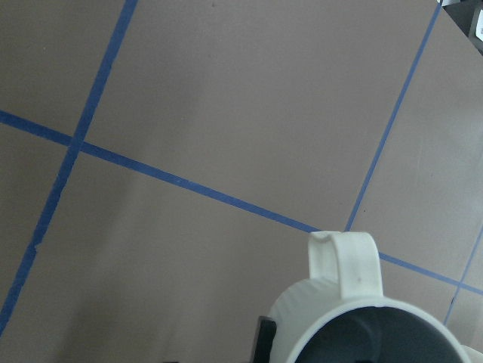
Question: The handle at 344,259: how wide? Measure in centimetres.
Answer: 3 centimetres.

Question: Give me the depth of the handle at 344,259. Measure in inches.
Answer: 6 inches.

